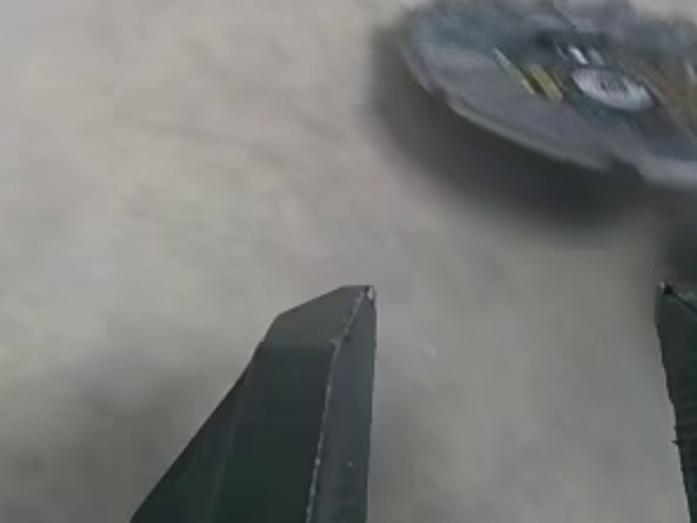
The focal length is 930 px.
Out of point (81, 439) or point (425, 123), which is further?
point (425, 123)

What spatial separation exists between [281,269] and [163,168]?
2.8 cm

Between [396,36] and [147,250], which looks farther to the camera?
[396,36]

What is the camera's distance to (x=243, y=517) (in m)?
0.067

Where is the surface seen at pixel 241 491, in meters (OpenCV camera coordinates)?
(-0.008, 0.017, 0.070)

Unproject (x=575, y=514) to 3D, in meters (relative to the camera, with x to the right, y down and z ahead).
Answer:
(0.033, 0.037, 0.135)

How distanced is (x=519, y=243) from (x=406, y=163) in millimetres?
26

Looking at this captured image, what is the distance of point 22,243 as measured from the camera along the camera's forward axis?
142 millimetres

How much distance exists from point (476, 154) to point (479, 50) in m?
0.021

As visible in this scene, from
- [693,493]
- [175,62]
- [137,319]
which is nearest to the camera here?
[693,493]

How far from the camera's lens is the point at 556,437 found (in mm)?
144

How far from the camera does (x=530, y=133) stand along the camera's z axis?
15.4 centimetres

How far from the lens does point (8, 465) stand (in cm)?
11.9

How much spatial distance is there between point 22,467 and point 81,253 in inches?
1.44

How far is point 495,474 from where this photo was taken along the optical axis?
0.446 feet

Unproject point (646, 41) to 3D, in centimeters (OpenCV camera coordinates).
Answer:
(6.7, -4.9, 20.4)

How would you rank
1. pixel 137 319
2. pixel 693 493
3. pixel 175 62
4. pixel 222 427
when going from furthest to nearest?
pixel 175 62 → pixel 137 319 → pixel 693 493 → pixel 222 427

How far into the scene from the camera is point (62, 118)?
0.530 feet

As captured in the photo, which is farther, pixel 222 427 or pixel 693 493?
pixel 693 493

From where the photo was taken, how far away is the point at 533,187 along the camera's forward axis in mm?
184

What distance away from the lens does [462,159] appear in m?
0.184

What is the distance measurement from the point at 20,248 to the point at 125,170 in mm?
24

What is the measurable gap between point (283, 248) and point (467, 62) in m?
0.054
